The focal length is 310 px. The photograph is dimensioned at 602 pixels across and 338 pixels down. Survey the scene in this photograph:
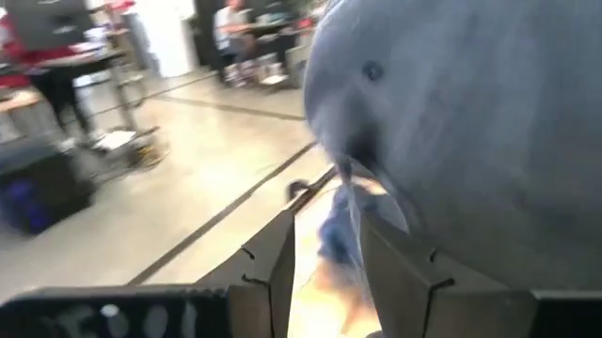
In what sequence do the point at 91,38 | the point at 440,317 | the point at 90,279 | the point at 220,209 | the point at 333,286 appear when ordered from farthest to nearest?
the point at 91,38 → the point at 220,209 → the point at 90,279 → the point at 333,286 → the point at 440,317

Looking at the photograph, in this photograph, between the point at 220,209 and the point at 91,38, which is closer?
the point at 220,209

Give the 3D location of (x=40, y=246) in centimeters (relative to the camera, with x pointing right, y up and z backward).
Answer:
(-173.4, -48.9, -198.8)

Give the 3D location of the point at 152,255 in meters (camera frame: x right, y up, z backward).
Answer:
(-0.933, -0.517, -1.874)

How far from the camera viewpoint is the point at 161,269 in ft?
5.813

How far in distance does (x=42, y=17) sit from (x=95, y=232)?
78.42 inches

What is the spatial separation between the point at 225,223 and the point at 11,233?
1.506m

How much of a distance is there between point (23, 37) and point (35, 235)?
1.687m

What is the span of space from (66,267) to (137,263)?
0.434 m

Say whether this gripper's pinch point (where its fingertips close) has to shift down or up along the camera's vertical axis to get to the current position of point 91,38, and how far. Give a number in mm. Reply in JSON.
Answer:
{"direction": "up", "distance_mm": 1325}

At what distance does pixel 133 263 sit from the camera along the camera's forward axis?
5.993 feet

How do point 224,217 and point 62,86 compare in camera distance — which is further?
point 62,86

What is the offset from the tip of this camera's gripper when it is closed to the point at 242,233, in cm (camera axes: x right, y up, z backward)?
(-41.7, -38.5, -191.1)

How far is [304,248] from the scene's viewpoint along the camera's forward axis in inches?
25.57

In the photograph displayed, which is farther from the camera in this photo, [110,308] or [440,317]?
[440,317]

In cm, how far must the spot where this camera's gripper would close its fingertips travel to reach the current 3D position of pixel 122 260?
212.8

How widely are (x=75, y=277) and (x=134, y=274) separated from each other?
0.347m

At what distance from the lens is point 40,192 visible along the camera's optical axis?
2.069 metres

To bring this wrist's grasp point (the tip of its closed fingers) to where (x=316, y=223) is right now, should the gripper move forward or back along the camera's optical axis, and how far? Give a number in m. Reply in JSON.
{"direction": "forward", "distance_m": 0.606}

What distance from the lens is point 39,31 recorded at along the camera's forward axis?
2.586 m

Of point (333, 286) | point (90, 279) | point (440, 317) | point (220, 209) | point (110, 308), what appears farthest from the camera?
point (220, 209)

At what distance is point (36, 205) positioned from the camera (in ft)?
6.757

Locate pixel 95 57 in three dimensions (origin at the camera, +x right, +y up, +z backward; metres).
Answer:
(-2.028, 1.121, -2.936)

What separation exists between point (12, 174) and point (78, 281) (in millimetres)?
873

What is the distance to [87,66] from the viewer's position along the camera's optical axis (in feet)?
9.499

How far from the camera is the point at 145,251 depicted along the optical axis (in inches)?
75.21

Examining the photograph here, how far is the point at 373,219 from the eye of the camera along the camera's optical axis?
0.323ft
